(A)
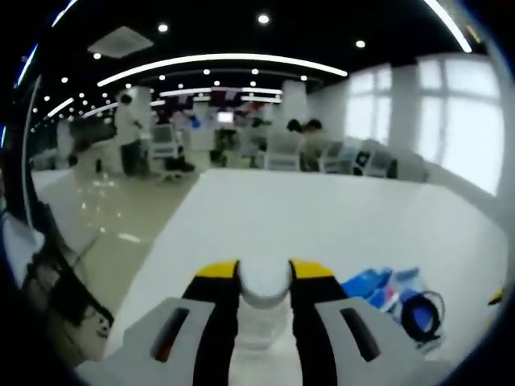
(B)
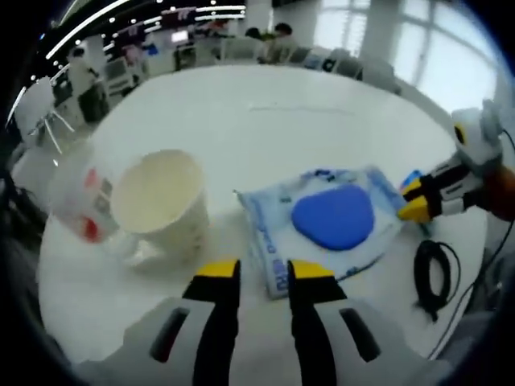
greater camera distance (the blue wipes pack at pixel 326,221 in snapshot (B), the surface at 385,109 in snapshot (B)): surface at 385,109 in snapshot (B)
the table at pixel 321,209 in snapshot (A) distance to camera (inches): 22.1
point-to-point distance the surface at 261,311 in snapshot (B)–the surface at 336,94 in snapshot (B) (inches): 25.7
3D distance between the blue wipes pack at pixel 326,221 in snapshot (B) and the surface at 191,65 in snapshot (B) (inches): 143.9
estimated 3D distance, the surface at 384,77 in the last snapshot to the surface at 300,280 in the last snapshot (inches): 68.5
